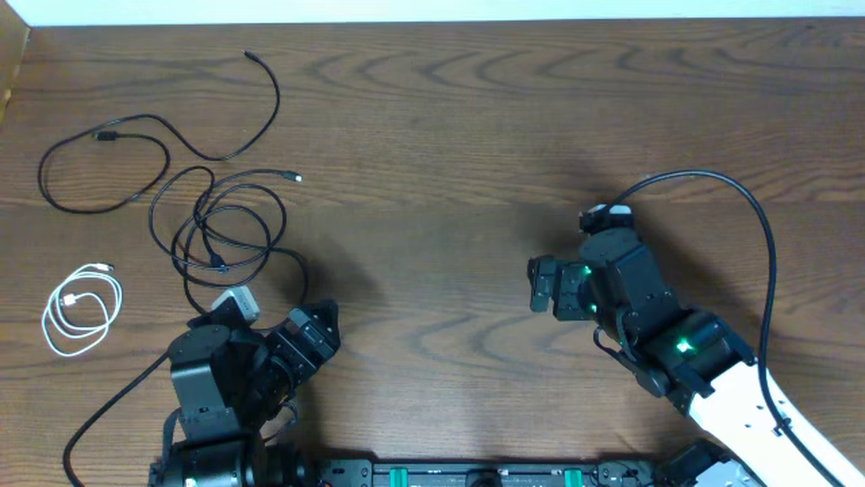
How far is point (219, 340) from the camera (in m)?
0.56
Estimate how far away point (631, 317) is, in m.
0.56
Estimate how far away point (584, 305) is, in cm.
67.8
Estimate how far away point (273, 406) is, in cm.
64.0
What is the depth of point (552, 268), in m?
0.70
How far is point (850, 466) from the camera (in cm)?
45.3
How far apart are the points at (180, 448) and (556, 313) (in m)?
0.41
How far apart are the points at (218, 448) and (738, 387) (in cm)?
44.1
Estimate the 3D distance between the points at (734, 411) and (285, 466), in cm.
46.6
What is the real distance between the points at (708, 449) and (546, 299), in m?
0.25
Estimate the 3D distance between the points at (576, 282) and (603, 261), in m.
0.12
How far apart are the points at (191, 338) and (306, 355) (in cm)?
12.9
